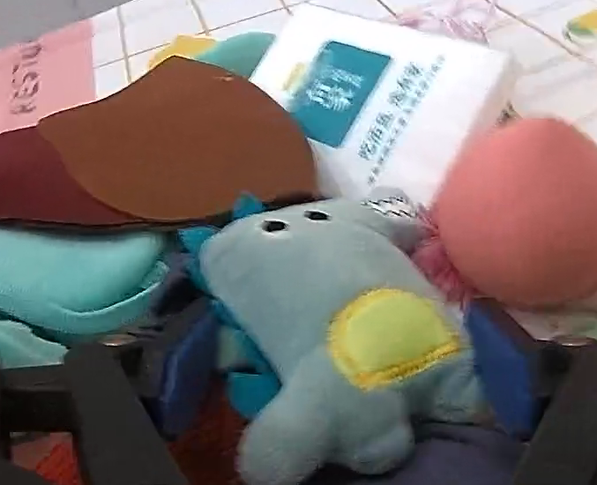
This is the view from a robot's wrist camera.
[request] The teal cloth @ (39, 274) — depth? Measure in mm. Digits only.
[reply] 184
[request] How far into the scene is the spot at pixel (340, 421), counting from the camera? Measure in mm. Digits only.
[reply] 119
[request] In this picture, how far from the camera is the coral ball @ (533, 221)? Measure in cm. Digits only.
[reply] 16.2
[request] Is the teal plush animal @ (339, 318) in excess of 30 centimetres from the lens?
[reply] No.
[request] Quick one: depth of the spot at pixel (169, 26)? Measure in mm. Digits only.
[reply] 379
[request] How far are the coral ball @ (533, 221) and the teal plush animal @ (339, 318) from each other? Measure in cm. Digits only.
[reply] 6.2
